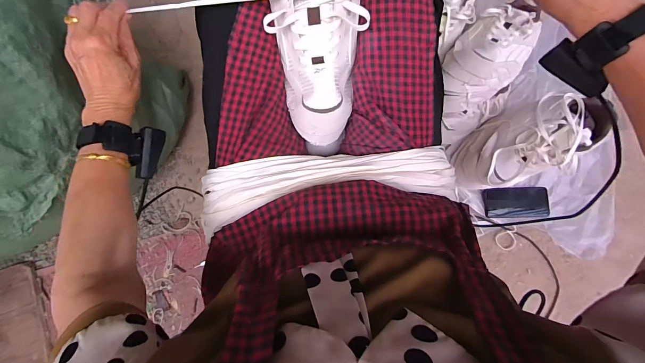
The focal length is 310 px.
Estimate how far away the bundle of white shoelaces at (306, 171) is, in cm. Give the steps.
Opposite edges: (202, 211), (453, 168)
Physical size parallel to the image plane ≈ 33.2 cm
Size in pixels = √((453 - 202)² + (211 - 168)²) = 255 px
Depth = focal length × physical size / size in pixels = 310 × 33.2 / 255 = 40.4 cm
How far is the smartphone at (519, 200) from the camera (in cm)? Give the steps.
Opposite edges: (483, 203), (548, 201)
Physical size parallel to the image plane ≈ 16.7 cm
Size in pixels = √((548 - 483)² + (203 - 201)²) = 65 px
Depth = focal length × physical size / size in pixels = 310 × 16.7 / 65 = 79.6 cm
